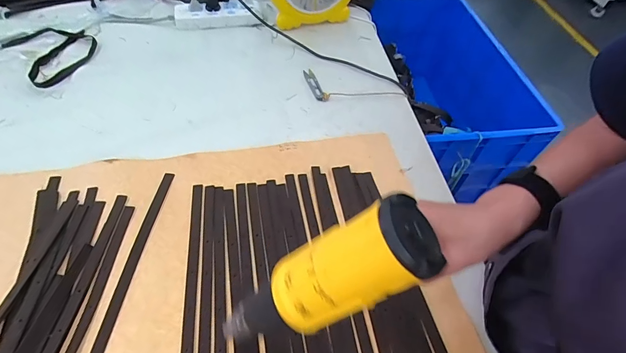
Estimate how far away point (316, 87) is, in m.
0.74
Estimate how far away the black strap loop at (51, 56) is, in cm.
73.6
